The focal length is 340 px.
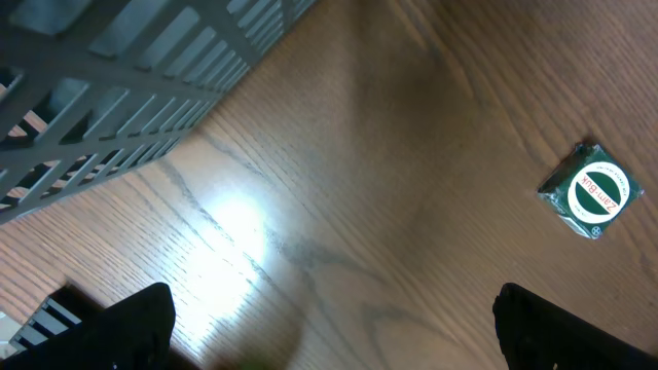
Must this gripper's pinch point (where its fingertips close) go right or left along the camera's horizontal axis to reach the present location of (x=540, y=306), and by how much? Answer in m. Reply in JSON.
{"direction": "right", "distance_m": 0.049}

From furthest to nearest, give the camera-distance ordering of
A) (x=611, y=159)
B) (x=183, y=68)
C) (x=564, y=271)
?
(x=564, y=271)
(x=611, y=159)
(x=183, y=68)

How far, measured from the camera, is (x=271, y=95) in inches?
11.64

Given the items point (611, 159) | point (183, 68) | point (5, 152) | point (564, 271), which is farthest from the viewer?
point (564, 271)

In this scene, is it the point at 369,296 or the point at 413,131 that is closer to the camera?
the point at 413,131

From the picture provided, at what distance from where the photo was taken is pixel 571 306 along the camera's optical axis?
34.0 centimetres

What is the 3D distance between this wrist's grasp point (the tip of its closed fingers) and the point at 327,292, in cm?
24.2

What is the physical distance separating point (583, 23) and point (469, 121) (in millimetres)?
133

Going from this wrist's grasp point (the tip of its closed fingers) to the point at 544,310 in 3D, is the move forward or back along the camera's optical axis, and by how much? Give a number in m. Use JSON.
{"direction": "back", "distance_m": 0.020}

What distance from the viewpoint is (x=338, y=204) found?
1.029ft

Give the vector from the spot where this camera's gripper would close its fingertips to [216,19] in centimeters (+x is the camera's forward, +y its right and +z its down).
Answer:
(4.0, -4.6, -10.2)

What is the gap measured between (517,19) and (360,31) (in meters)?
0.141

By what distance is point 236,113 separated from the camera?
297mm

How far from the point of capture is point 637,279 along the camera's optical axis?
339 mm

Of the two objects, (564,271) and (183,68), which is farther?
(564,271)

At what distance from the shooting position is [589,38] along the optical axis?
0.299 meters

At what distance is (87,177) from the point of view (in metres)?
0.174

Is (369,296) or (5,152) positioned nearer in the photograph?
(5,152)

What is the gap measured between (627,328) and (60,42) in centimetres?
49.7

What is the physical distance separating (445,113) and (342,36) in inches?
4.53

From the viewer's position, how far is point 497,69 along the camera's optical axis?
30.0 cm

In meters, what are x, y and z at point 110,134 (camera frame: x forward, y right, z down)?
(0.152, -0.102, -0.024)

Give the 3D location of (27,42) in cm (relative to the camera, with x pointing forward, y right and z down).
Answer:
(7.3, -6.7, -3.2)

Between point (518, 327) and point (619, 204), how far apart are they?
1.011 ft

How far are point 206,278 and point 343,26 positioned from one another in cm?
26.4

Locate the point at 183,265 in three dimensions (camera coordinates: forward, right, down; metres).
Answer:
(0.316, -0.141, 0.076)

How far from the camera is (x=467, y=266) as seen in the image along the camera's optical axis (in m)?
0.329
